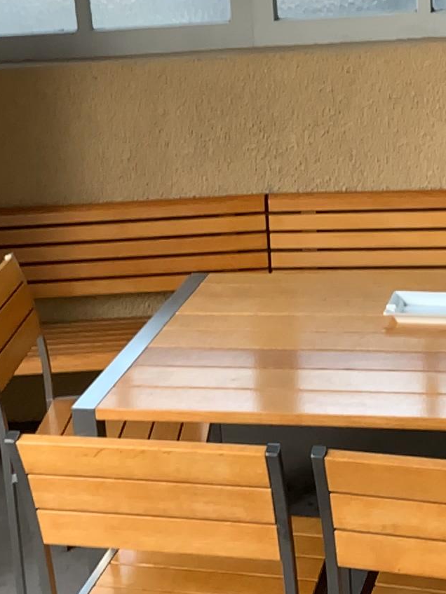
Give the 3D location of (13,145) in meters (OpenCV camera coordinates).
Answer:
(-0.69, -0.50, 3.71)

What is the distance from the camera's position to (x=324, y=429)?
2052mm

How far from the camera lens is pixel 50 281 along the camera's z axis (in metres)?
3.76

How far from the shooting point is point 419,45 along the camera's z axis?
3.50 meters

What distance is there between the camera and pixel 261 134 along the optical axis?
365 cm

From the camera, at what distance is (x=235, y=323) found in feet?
8.65

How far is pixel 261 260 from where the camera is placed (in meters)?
3.66

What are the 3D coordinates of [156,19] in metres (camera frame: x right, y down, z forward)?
(-0.22, -0.93, 3.75)

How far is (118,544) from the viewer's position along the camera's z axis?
6.09 ft

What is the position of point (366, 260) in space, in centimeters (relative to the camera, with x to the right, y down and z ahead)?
(46, -12, 358)

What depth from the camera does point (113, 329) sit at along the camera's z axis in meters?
3.67

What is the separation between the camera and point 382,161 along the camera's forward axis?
359cm
